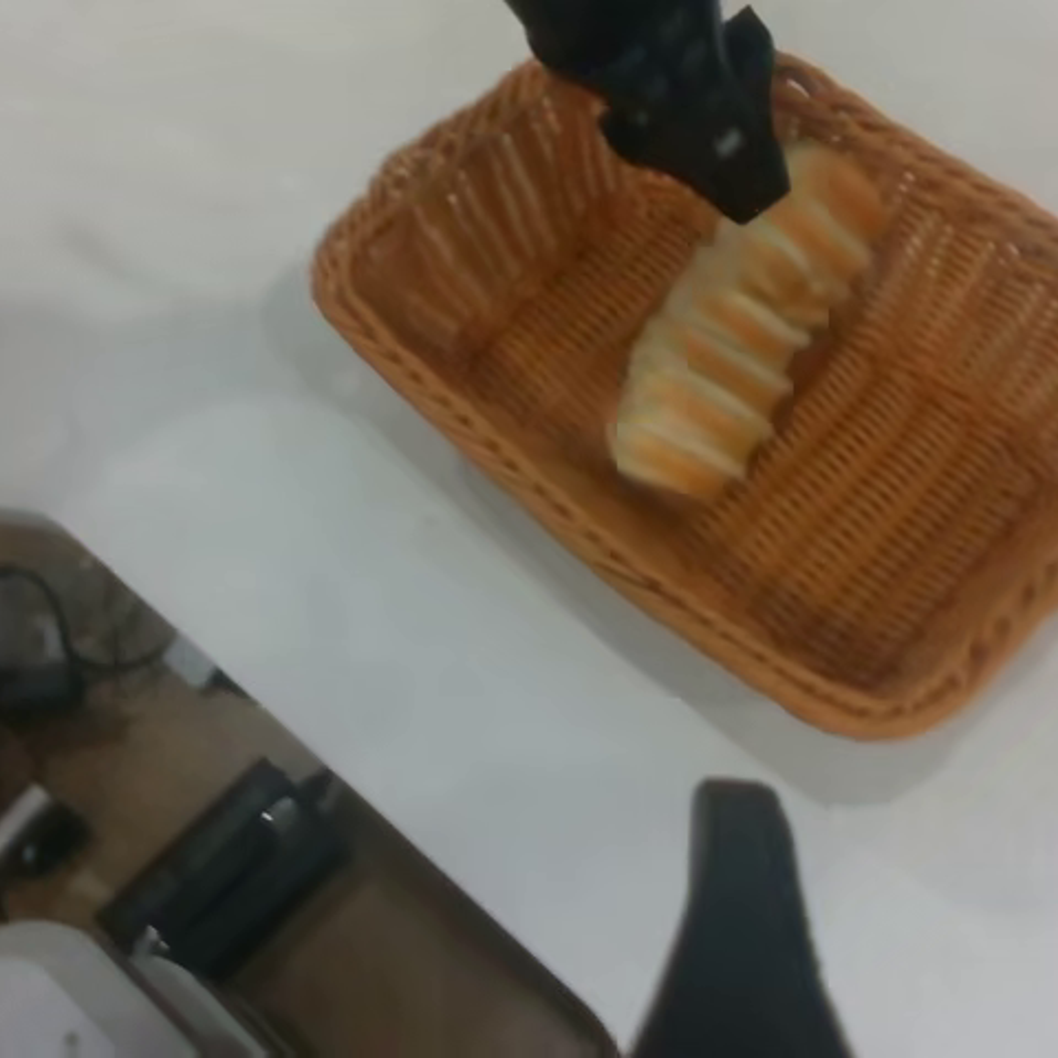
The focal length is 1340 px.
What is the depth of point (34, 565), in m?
1.576
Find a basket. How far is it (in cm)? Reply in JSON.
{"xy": [1015, 391], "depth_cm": 51.9}
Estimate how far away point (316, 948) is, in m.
1.333
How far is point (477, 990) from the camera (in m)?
1.299
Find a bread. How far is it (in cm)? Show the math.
Position in the image: (763, 285)
Edges: (648, 486), (837, 155)
Apparent size = √((837 − 648)² + (486 − 155)²) = 381 px
Physical size ≈ 14.6 cm
Depth = focal length × physical size ÷ apparent size = 1340 × 14.6 ÷ 381 = 51.3 cm
